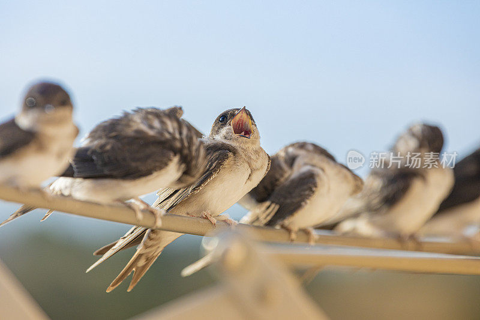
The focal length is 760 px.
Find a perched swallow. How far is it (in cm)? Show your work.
Pixel: (204, 193)
Opposite edges: (107, 290), (258, 130)
Apparent size = √((258 - 107)² + (290 - 130)²) = 220 px
Real size ≈ 11.5 cm
Depth = focal length × real size / apparent size = 760 × 11.5 / 220 = 39.7 cm
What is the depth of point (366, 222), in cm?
42.6
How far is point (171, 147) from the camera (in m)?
0.336
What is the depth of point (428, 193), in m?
0.424
